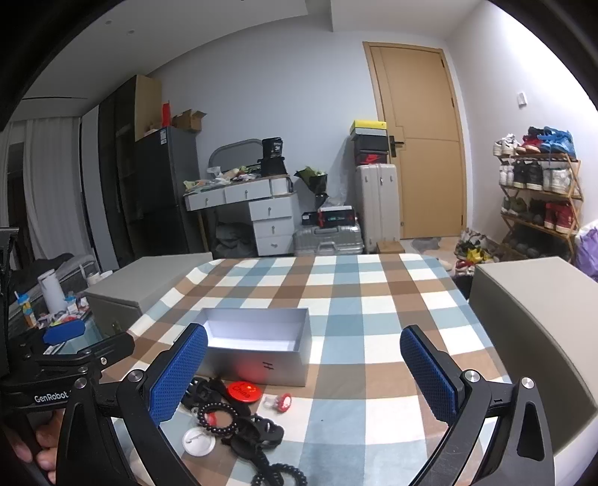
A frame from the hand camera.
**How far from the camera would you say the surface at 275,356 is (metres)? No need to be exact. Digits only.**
0.25

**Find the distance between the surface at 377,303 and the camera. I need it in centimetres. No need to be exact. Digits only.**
43

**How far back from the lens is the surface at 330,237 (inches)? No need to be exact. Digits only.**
60

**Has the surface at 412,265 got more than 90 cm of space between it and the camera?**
No.

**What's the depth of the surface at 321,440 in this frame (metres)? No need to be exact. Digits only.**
0.18

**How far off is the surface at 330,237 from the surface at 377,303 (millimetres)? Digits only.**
1116

